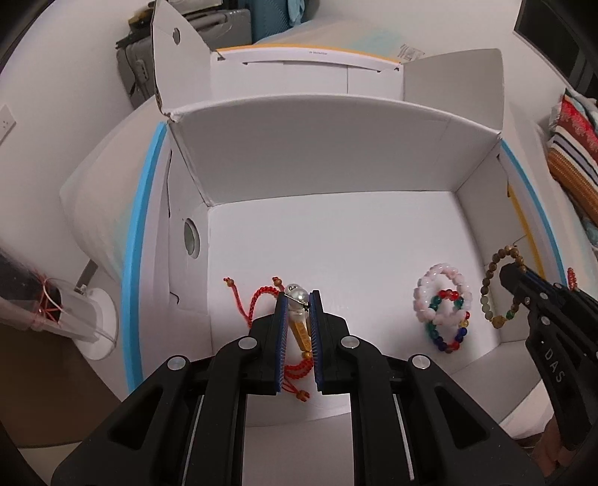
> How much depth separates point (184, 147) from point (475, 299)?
55 millimeters
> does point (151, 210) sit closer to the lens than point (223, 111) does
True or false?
true
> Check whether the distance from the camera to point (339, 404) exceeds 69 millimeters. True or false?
true
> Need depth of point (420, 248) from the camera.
227 millimeters
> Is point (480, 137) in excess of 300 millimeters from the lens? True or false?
false
